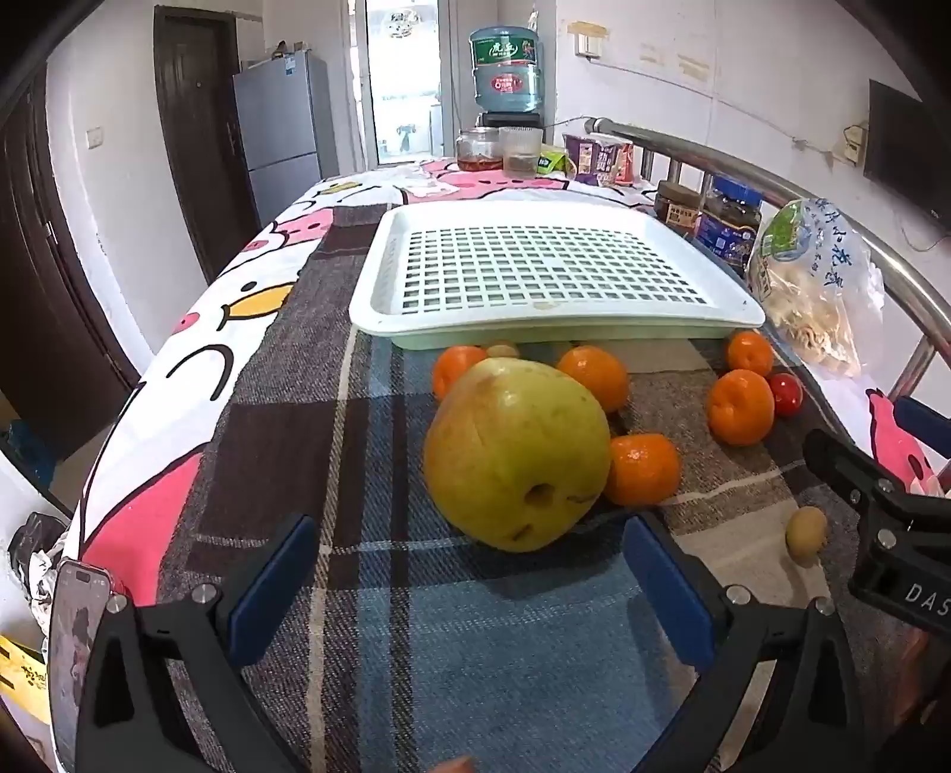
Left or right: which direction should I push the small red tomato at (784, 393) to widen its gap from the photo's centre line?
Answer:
right
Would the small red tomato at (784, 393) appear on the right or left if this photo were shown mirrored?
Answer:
left
